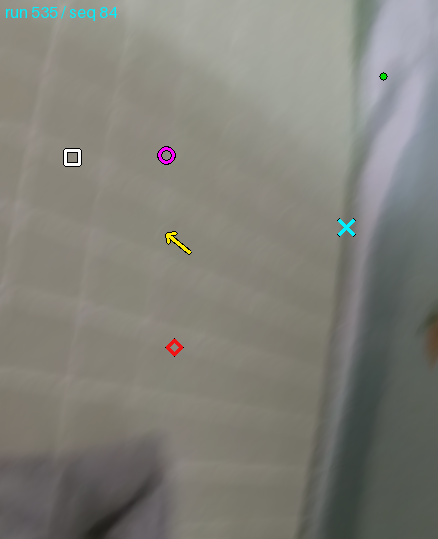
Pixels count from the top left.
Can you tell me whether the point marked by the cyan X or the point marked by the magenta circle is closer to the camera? the point marked by the magenta circle
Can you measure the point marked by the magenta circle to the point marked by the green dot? 30 cm
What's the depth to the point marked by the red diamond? 34 cm
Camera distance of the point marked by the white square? 30 cm
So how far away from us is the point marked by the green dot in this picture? 55 cm
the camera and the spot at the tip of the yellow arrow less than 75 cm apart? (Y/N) Y
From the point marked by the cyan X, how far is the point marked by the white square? 28 cm
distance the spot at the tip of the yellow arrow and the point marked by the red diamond 6 cm
